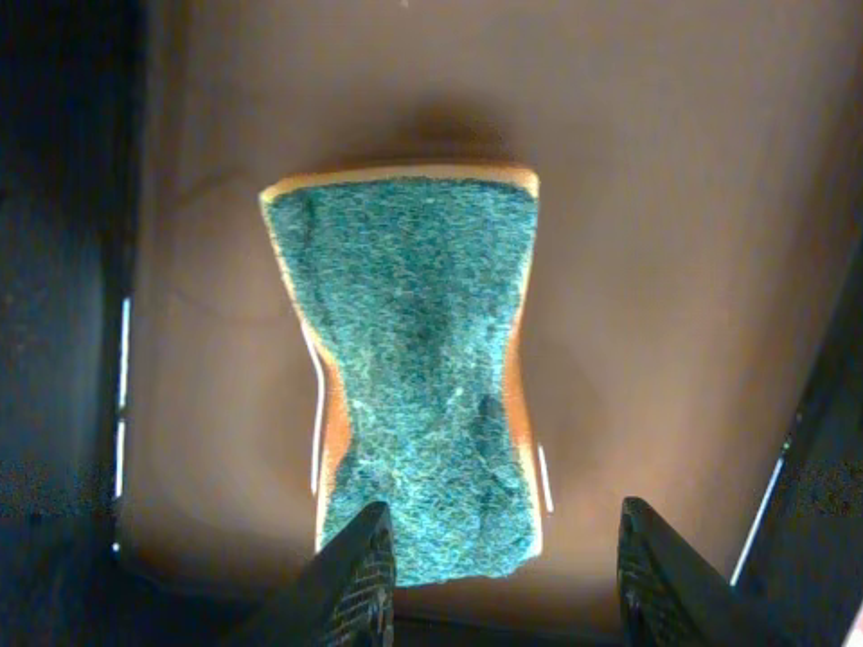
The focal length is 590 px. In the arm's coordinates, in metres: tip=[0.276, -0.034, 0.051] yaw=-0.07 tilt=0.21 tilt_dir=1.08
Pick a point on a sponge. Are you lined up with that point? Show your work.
Sponge: at (403, 239)
Spot straight below the gripper: (492, 440)
Offset right in the picture ≈ -0.017 m
Offset up in the picture ≈ 0.044 m
Picture right, in the arm's axes = (cos(yaw), sin(yaw)) = (cos(-0.07), sin(-0.07)) = (0.998, -0.070)
Picture up, in the arm's axes = (-sin(yaw), cos(yaw)) = (0.070, 0.998)
Move = offset right × picture right + offset up × picture up = -0.017 × (0.998, -0.070) + 0.044 × (0.070, 0.998) = (-0.014, 0.045) m
Target = tip + move = (0.276, -0.034) + (-0.014, 0.045) = (0.262, 0.011) m
Length of the move = √((-0.014)² + 0.045²) = 0.047 m
Lined up (within 0.02 m)? 0.047 ≥ 0.02, so no
